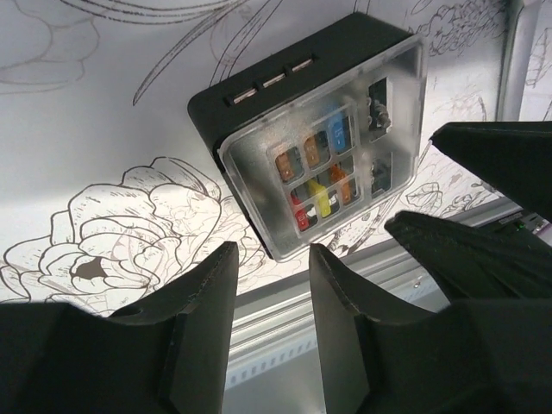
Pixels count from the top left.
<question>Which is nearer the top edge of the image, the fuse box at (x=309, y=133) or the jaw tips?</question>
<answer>the fuse box at (x=309, y=133)</answer>
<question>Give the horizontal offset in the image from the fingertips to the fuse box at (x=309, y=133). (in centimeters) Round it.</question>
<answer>right: 2</answer>
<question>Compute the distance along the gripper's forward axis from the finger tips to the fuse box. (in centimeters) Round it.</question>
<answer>2</answer>
